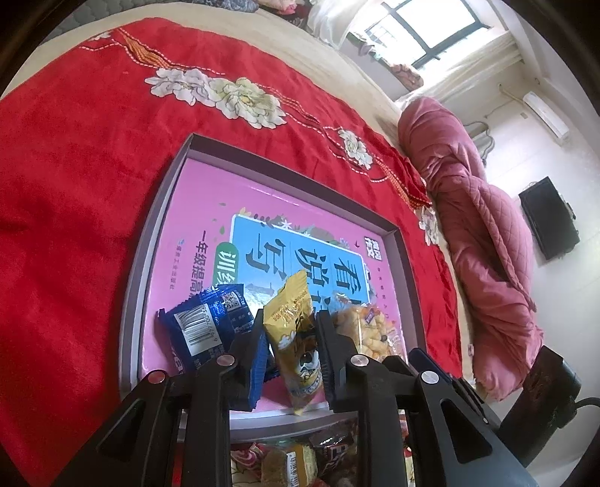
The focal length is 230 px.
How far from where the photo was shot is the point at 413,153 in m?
0.65

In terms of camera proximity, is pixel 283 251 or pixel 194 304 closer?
pixel 194 304

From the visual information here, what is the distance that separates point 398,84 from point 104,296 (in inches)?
125.10

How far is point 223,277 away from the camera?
167mm

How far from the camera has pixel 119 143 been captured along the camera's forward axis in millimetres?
139

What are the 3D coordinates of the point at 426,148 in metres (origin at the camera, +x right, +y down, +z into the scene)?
(0.415, -0.342, 0.592)

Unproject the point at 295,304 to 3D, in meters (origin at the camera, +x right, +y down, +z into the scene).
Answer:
(0.000, 0.024, 0.113)

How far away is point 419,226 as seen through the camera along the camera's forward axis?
0.45m

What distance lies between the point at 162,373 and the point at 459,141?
85.2 cm

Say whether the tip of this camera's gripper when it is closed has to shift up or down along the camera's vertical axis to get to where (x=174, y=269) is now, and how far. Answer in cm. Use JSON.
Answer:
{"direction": "up", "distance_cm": 2.6}

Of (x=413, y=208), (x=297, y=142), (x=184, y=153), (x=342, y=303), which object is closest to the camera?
(x=184, y=153)

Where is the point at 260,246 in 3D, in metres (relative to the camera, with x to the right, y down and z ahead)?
(-0.030, -0.009, 0.199)

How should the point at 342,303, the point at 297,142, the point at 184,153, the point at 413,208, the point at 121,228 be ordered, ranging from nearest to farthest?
the point at 121,228
the point at 184,153
the point at 342,303
the point at 297,142
the point at 413,208

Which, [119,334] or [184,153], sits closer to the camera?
[119,334]

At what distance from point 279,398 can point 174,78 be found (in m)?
0.37

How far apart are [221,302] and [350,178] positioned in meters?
0.28

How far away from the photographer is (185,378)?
0.07m

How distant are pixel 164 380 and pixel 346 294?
20.0cm

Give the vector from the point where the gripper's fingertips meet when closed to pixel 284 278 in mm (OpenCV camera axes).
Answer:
(-9, -16, 69)

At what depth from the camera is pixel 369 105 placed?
2.354 ft

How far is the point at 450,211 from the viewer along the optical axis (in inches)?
24.97

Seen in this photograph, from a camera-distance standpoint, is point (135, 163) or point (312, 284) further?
point (312, 284)

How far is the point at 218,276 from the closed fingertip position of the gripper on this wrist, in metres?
0.07

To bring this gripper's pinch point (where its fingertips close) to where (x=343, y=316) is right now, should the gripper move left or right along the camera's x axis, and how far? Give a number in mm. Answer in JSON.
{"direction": "right", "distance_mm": 43}

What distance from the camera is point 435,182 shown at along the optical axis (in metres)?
0.64

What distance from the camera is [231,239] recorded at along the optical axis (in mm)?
185

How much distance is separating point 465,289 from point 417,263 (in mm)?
356
